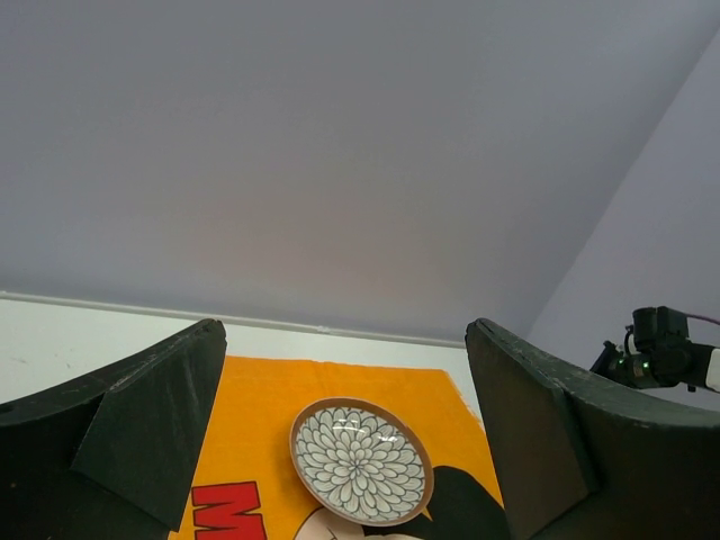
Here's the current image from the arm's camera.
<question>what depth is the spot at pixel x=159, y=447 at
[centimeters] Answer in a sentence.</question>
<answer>From where the picture was taken, the spot at pixel x=159, y=447 is about 10.2 cm away.</answer>
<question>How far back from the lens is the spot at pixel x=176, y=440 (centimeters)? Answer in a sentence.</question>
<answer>The spot at pixel x=176, y=440 is at a depth of 11.1 cm.</answer>
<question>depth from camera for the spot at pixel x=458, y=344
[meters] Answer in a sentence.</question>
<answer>The distance between the lens and the spot at pixel x=458, y=344 is 1.042 m.</answer>
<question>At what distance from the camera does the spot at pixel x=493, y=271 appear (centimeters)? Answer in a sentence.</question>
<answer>The depth of the spot at pixel x=493, y=271 is 97.8 cm.</answer>
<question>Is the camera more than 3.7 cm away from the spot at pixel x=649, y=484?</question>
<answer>Yes</answer>
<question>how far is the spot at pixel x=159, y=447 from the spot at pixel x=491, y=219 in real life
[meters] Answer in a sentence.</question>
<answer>A straight line from the spot at pixel x=491, y=219 to the spot at pixel x=159, y=447 would be 0.866 m long.</answer>
